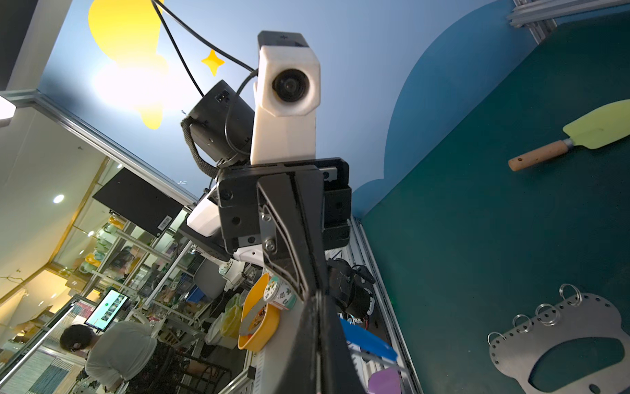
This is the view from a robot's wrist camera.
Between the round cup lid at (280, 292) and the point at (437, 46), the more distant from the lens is the round cup lid at (280, 292).
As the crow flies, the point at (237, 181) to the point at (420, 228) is 521 millimetres.
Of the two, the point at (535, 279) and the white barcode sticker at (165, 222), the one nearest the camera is the point at (535, 279).
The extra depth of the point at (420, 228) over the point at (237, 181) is 416 millimetres.
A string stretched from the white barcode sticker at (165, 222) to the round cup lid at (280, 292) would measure 486 millimetres.
